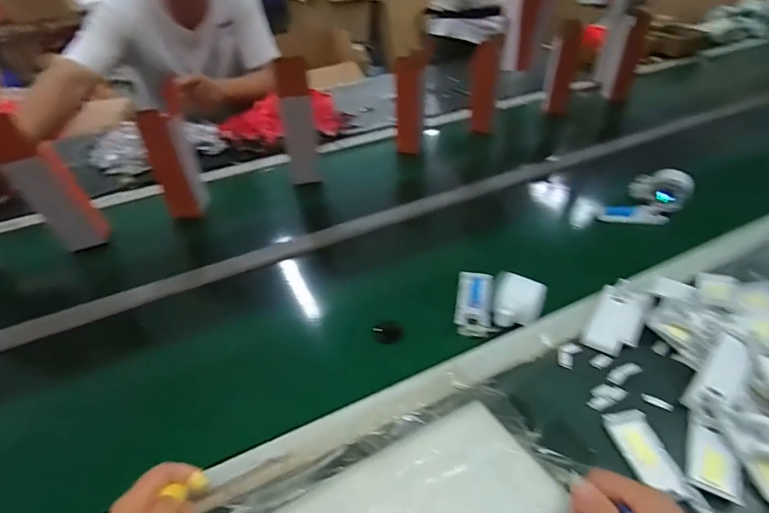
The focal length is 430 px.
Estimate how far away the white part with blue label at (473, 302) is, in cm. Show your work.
Edges: (474, 272), (474, 324)
True size ≈ 7.3 cm
Size in the image = 324 − 272 = 52 px
Distance = focal length × true size / size in the image = 430 × 7.3 / 52 = 60.4 cm
